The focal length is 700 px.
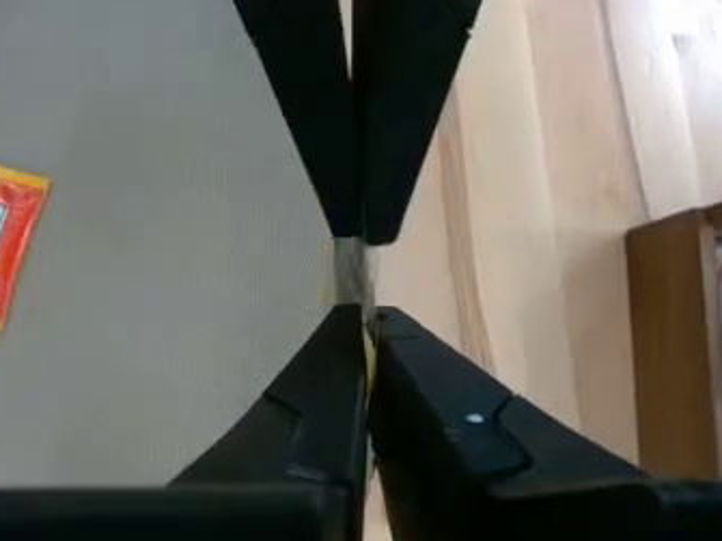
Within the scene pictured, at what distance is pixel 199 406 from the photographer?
285mm

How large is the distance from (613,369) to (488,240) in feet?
0.28

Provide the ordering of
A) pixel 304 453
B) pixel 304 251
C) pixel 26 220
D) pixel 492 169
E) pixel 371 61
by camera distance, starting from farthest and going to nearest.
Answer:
1. pixel 492 169
2. pixel 304 251
3. pixel 26 220
4. pixel 371 61
5. pixel 304 453

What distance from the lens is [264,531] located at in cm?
3.4

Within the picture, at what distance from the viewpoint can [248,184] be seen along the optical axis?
306mm

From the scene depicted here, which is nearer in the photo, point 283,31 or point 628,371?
point 283,31

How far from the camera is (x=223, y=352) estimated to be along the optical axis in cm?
29.1

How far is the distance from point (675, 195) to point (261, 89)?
0.720 feet

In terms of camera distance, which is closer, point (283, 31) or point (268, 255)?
point (283, 31)

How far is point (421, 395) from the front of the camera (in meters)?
0.08

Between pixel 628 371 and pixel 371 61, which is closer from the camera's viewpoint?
pixel 371 61

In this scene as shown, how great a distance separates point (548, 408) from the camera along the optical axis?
0.33 m

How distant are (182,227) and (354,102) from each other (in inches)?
8.45

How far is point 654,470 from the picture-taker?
1.077ft

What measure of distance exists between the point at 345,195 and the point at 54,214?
220 mm

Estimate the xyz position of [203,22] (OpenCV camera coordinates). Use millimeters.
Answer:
(-73, -114, 312)

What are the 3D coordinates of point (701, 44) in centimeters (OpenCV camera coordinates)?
(18.9, -12.6, 39.4)

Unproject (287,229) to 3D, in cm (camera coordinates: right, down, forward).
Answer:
(-3.3, -1.8, 30.8)

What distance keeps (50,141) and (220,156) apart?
7.2cm

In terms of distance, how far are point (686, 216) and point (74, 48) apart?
0.28 meters

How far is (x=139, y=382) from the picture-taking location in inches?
10.98

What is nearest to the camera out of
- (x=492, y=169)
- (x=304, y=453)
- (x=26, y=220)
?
(x=304, y=453)

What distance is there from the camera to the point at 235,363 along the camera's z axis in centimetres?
29.2
